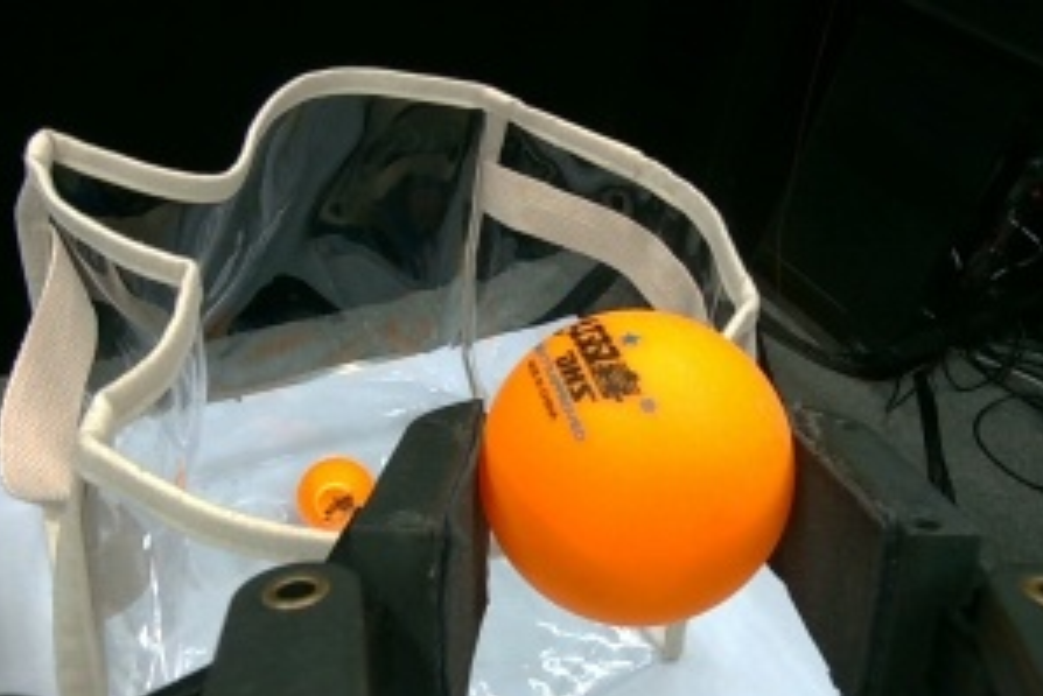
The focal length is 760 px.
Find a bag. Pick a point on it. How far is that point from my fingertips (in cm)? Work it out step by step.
Where the fingertips would meet: at (629, 462), depth ≈ 11.2 cm
Bag: at (288, 299), depth ≈ 39.4 cm
Ahead = object depth - fingertip depth = 39.4 - 11.2 = 28.2 cm
Right of the fingertips ≈ -15.4 cm
Down from the fingertips ≈ -6.8 cm
Total distance = √(ahead² + right² + down²) = √(28.2² + (-15.4)² + (-6.8)²) = 32.8 cm
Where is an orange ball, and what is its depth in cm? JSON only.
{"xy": [337, 484], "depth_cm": 38.2}
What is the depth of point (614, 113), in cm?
137.5
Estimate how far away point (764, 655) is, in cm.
39.1
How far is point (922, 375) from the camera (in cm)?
163.8
